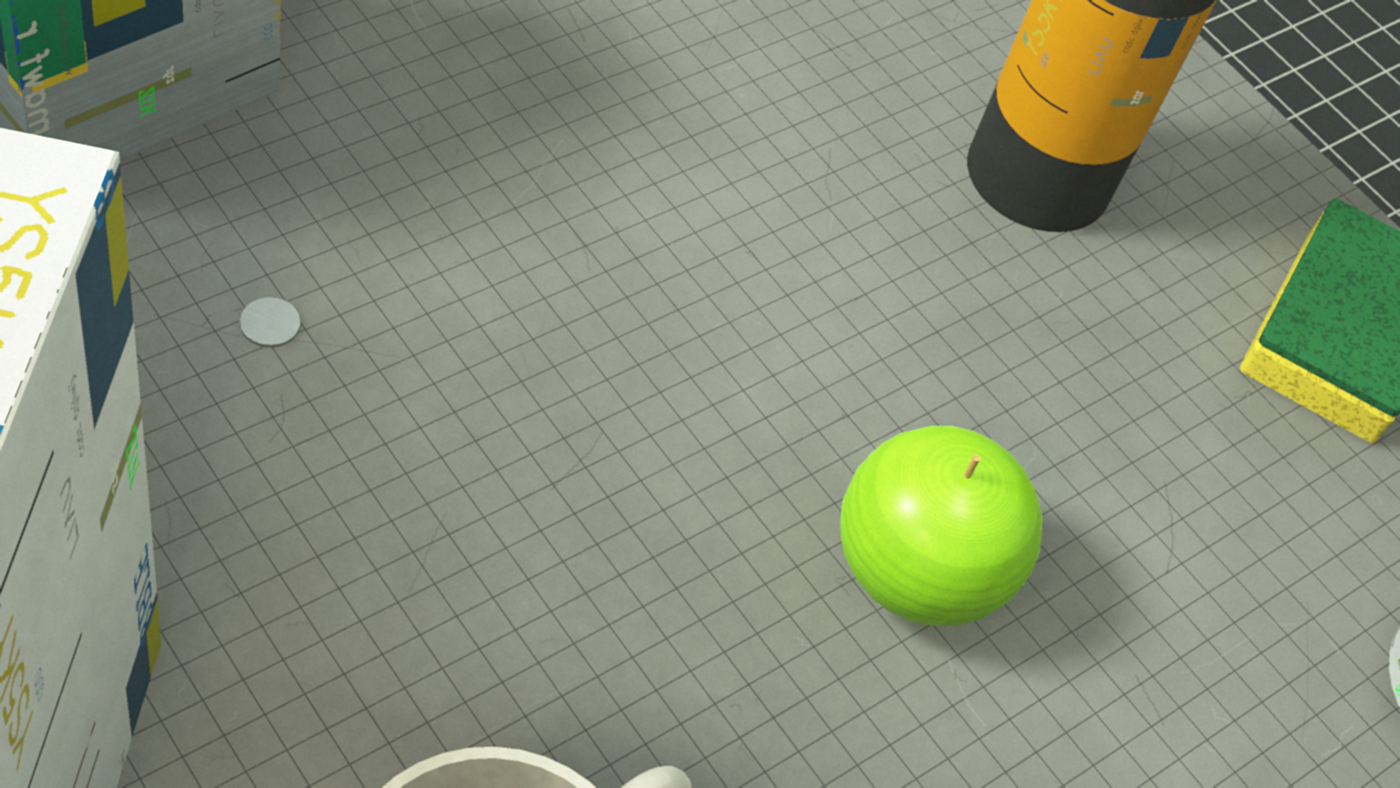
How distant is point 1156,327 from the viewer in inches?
29.53

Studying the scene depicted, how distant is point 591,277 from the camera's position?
0.71 meters

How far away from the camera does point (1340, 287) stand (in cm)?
74.6

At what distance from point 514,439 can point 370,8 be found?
20.9 cm

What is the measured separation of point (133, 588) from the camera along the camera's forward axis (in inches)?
21.13

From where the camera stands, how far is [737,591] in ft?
2.13

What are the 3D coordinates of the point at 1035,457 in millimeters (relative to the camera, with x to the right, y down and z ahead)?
(120, 23, 703)

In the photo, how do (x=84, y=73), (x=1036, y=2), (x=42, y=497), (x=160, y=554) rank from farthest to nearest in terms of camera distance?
(x=1036, y=2) > (x=84, y=73) > (x=160, y=554) > (x=42, y=497)

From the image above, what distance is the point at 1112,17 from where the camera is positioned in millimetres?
681

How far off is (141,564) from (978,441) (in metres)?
0.26

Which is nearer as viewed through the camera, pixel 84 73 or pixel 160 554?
pixel 160 554

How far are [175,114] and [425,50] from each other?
0.347 feet

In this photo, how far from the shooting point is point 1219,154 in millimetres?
812

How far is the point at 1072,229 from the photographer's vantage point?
77.1 centimetres

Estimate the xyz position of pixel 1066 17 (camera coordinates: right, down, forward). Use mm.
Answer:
(130, -133, 694)

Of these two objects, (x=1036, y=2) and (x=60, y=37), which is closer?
(x=60, y=37)

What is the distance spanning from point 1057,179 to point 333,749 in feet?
1.14
